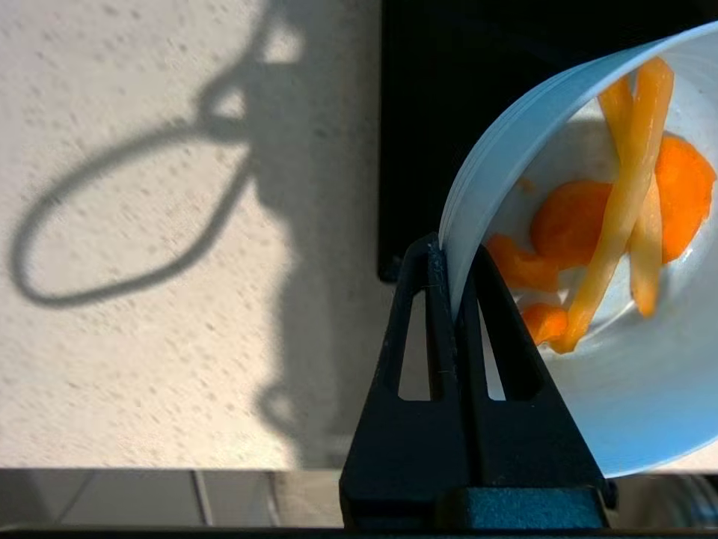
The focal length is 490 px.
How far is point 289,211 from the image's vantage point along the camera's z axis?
0.214 metres

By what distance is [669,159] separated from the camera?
0.453ft

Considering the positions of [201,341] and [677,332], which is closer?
[677,332]

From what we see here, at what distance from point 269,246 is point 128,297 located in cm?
7.3

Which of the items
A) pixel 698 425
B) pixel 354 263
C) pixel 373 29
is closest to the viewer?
pixel 698 425

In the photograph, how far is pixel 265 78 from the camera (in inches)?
7.54

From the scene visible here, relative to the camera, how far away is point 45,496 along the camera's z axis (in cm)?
46.9

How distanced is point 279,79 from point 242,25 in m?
0.022

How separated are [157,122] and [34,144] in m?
0.052

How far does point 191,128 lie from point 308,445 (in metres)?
0.174

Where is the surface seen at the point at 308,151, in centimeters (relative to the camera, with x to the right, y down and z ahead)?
(-2.0, -4.8, 20.3)

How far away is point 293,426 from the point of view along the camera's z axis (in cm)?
26.6

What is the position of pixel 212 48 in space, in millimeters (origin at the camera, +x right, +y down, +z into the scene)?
(-54, -82, 188)

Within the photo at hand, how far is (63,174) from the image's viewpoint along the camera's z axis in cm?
21.2

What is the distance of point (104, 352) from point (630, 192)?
243mm

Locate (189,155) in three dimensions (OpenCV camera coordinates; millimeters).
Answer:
(-69, -46, 206)

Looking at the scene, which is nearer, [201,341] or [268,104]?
[268,104]

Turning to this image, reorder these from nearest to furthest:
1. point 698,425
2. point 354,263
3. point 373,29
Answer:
point 698,425
point 373,29
point 354,263

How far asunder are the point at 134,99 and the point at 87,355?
0.130 m

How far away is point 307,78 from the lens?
19.0 cm

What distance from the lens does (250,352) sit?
0.810 feet

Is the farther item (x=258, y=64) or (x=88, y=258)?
(x=88, y=258)

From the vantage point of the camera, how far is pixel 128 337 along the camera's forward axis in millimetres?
247
